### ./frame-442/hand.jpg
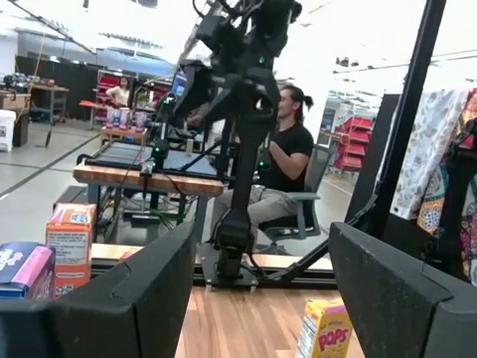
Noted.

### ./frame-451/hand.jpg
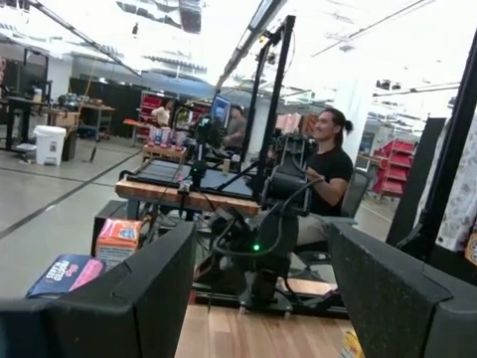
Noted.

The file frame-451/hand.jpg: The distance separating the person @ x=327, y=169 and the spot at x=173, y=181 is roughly 3.4 ft.
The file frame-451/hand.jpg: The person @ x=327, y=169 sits 7.2 ft from the camera.
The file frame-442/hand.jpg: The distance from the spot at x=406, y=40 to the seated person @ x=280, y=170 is 11.7 ft.
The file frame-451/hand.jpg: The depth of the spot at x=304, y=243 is 7.8 ft.
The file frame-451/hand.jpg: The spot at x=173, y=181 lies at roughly 6.4 ft from the camera.
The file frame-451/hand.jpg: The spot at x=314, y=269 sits 8.5 ft from the camera.
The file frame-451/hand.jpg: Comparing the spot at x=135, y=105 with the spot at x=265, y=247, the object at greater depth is the spot at x=135, y=105.
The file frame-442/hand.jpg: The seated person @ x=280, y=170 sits 7.7 ft from the camera.
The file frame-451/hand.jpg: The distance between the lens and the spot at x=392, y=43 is 15.3 ft.
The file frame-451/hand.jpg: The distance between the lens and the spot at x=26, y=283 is 6.8 ft.
